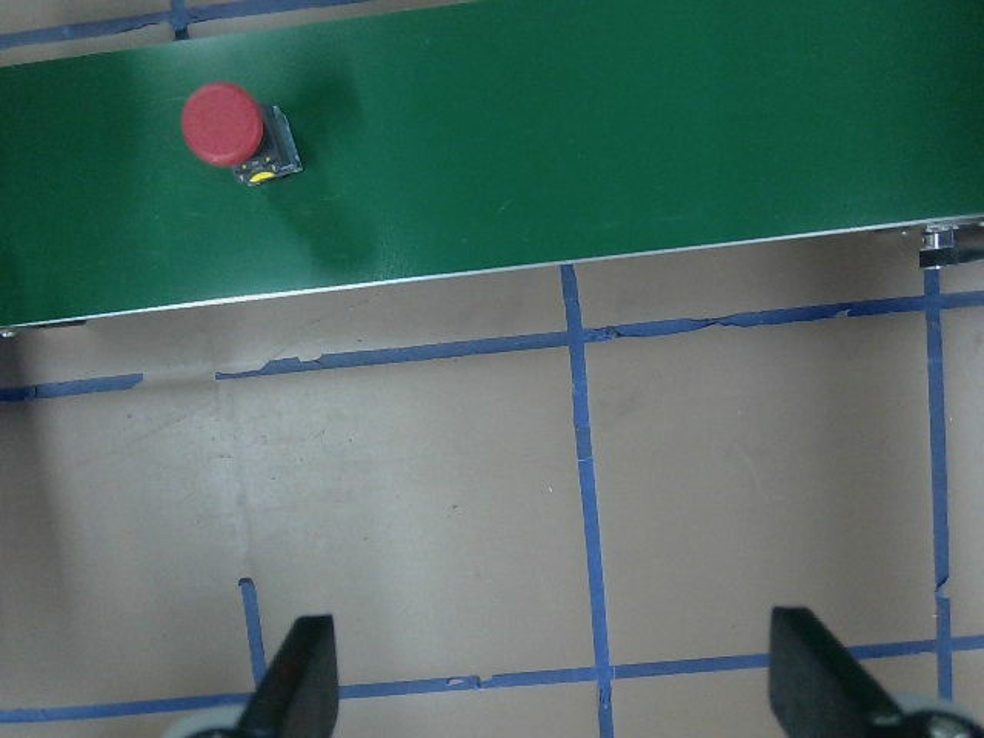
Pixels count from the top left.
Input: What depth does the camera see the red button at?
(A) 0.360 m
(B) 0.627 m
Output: (A) 0.360 m
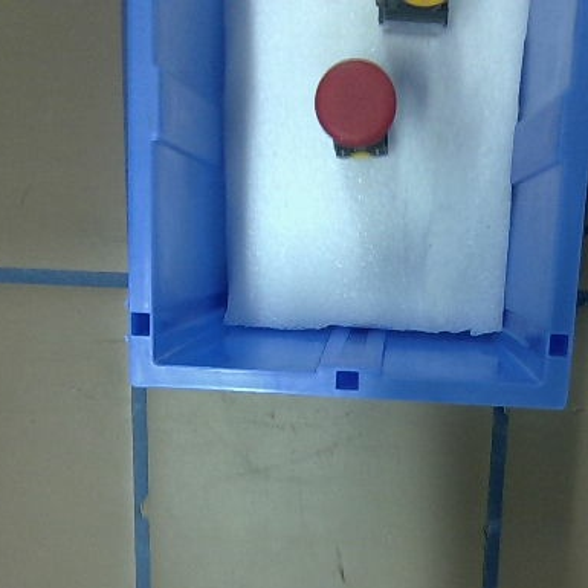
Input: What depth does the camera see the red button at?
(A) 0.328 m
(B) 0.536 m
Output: (A) 0.328 m
